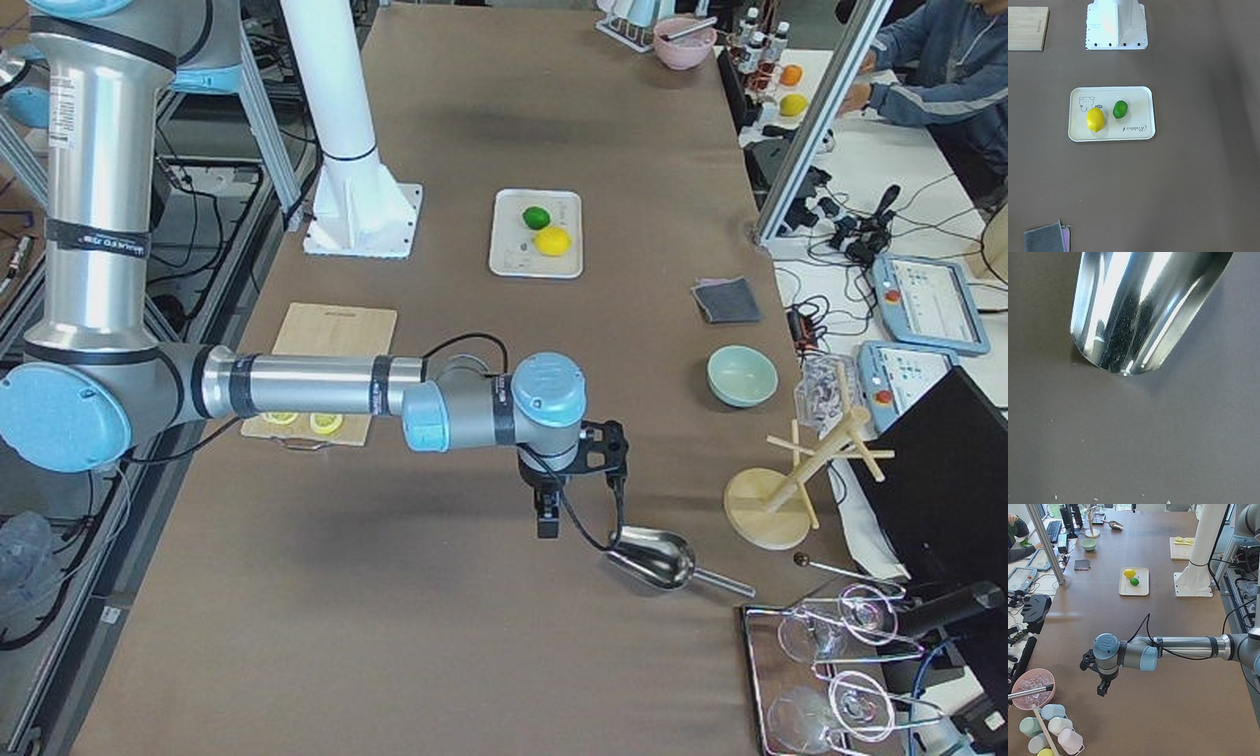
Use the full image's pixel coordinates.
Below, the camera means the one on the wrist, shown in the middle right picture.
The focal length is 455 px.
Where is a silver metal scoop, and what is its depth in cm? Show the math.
Pixel: (1154, 270)
Endpoints: (1081, 256), (1215, 283)
Span in the image = √((1215 - 1081)² + (283 - 256)²) = 137 px
Actual span ≈ 9.3 cm
Depth = focal length · actual span / span in the image = 455 · 9.3 / 137 = 30.9 cm
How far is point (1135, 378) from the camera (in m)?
0.330
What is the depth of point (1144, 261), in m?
0.310
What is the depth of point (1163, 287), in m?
0.311
